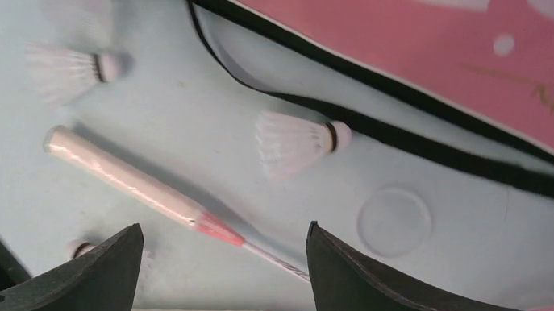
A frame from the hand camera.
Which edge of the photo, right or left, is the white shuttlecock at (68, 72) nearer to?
left
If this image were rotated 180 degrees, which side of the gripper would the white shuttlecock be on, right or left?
right
